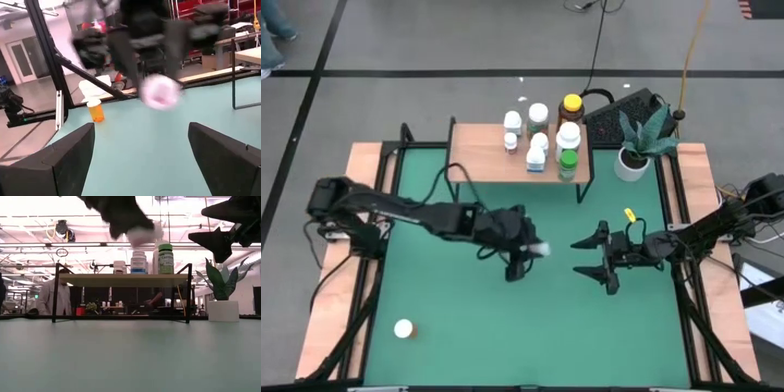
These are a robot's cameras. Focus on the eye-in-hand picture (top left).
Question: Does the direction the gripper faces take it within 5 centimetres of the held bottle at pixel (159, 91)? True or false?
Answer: True.

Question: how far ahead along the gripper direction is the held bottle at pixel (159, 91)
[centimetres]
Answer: 6.8 centimetres.

